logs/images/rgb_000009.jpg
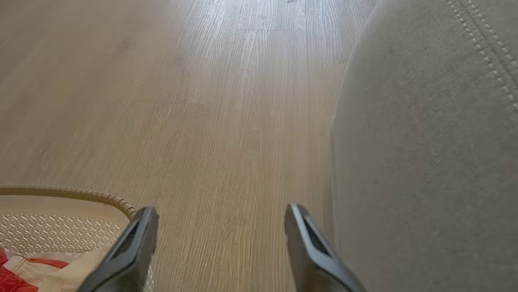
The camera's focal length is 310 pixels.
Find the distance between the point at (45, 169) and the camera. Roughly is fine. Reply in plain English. In camera coordinates, the point at (45, 169) has a depth of 525 millimetres.
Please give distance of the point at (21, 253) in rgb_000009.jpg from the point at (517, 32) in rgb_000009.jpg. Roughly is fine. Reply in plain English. A string stretched from the point at (21, 253) in rgb_000009.jpg to the point at (517, 32) in rgb_000009.jpg would measure 507 millimetres.
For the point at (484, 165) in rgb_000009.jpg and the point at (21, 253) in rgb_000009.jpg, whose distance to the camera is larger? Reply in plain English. Of the point at (484, 165) in rgb_000009.jpg and the point at (21, 253) in rgb_000009.jpg, the camera is farther from the point at (21, 253) in rgb_000009.jpg.
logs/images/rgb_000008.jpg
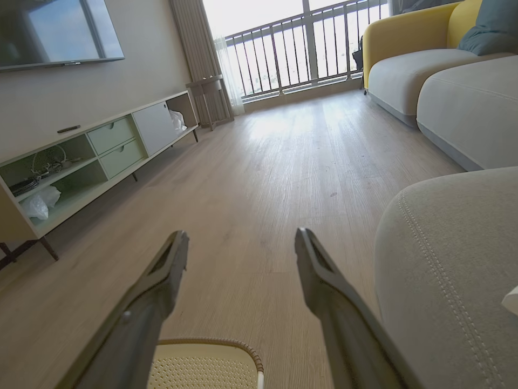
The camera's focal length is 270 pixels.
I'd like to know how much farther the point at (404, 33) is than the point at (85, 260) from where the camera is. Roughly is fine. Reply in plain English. The depth of the point at (404, 33) exceeds that of the point at (85, 260) by 1013 millimetres.
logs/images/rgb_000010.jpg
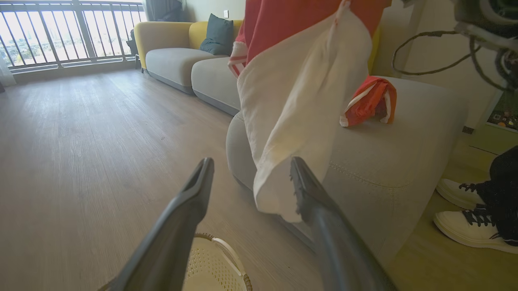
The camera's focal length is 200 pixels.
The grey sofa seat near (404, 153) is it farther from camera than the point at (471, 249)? no
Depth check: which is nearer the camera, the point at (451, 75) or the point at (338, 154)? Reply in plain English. Of the two, the point at (451, 75) and the point at (338, 154), the one nearest the camera is the point at (338, 154).
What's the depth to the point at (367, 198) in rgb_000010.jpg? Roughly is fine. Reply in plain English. From where the picture was taken, the point at (367, 198) in rgb_000010.jpg is about 378 millimetres away.
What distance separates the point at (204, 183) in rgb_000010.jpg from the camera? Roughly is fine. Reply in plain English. Seen from the camera, the point at (204, 183) in rgb_000010.jpg lies at a depth of 86 millimetres.
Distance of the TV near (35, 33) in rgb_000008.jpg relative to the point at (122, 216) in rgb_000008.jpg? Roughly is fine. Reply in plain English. The direct distance between the point at (122, 216) in rgb_000008.jpg and the TV near (35, 33) in rgb_000008.jpg works out to 1132 millimetres.
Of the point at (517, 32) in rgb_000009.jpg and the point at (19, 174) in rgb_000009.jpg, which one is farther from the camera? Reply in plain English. Depth comparison of the point at (19, 174) in rgb_000009.jpg and the point at (517, 32) in rgb_000009.jpg: the farther is the point at (19, 174) in rgb_000009.jpg.
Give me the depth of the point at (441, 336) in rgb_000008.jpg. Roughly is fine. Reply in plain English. The distance between the camera and the point at (441, 336) in rgb_000008.jpg comes out to 268 millimetres.
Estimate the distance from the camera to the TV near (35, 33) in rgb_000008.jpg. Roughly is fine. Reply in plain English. The camera is separated from the TV near (35, 33) in rgb_000008.jpg by 1348 millimetres.
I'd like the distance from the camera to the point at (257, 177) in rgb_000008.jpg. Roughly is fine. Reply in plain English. The point at (257, 177) in rgb_000008.jpg is at a depth of 1507 millimetres.
